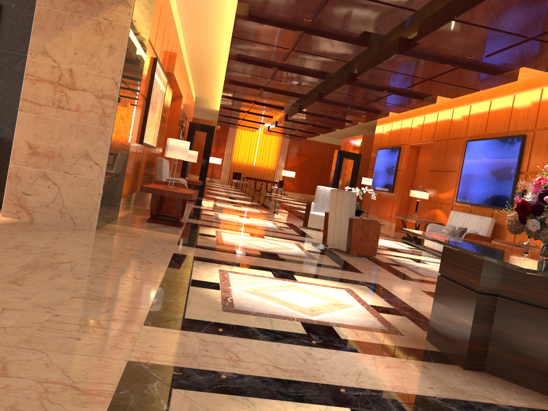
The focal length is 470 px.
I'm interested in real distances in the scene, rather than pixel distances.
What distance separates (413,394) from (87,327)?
5.77 feet

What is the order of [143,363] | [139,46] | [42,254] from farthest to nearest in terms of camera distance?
[139,46]
[42,254]
[143,363]

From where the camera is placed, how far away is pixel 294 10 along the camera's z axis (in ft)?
21.4

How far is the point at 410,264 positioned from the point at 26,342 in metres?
6.25

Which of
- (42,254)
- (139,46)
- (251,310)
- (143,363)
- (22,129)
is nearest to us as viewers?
(143,363)

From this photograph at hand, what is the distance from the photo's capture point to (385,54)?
8214 mm

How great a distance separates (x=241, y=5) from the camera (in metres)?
7.29

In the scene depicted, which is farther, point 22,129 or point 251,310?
point 22,129

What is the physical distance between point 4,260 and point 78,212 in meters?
1.90

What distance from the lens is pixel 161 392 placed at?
2.00 metres

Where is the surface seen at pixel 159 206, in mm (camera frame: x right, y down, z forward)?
(-1810, 312, 7477)

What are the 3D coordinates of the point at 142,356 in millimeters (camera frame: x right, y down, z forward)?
(-642, 831, 2316)

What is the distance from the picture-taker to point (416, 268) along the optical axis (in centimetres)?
713

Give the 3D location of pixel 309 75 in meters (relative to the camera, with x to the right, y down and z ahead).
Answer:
(0.78, -2.43, 10.40)

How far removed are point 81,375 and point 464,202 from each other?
9.91m

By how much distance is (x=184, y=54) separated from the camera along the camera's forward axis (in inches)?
540

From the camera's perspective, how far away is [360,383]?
2.46 meters

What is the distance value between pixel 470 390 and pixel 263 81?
9.98m

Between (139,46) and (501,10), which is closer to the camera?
(501,10)

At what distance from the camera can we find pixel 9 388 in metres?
1.82

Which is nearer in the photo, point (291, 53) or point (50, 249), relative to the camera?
point (50, 249)

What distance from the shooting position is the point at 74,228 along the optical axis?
5.39 m

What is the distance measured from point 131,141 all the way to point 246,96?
7.97m
